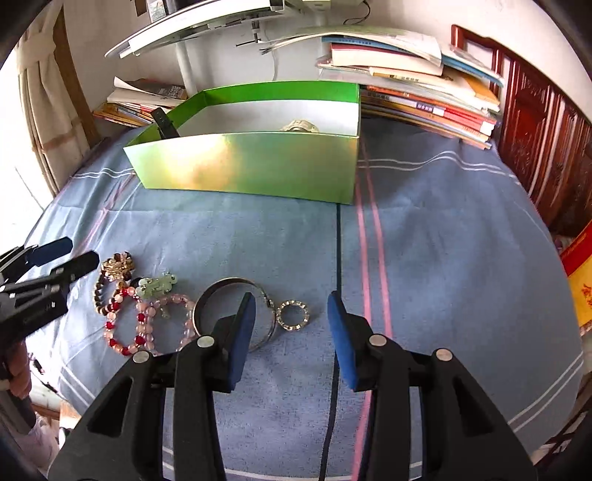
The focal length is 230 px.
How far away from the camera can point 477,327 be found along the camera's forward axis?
0.406 feet

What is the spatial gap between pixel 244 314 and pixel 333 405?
0.274 feet

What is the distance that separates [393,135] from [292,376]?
31.9 cm

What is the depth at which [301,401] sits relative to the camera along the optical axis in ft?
0.373

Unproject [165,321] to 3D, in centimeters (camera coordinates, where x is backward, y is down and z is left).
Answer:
(-15.3, 6.5, 10.2)

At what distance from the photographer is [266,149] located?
0.182 meters

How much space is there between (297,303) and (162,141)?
0.207 metres

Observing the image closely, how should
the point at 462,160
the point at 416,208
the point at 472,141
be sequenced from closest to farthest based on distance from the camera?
the point at 416,208, the point at 462,160, the point at 472,141

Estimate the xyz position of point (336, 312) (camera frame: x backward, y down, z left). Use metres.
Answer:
(-0.101, 0.033, -0.020)

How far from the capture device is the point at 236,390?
0.392 feet

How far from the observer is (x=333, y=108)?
30.7 cm

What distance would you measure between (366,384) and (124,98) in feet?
2.116

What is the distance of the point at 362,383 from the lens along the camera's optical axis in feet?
0.202

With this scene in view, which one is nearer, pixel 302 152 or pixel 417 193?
pixel 302 152

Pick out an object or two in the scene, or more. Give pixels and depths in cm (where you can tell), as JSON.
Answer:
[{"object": "pale green charm", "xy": [157, 285], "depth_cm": 16.0}, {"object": "small sparkly ring", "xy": [293, 315]}, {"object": "silver bangle", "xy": [207, 296]}, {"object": "pale pink bead bracelet", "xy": [174, 322]}, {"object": "open green box", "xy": [259, 170], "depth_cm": 20.3}, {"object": "dark strap", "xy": [165, 124], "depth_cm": 23.0}]

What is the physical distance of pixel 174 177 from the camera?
0.234 meters

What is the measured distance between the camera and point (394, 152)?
260 mm

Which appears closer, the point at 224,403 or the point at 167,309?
the point at 224,403
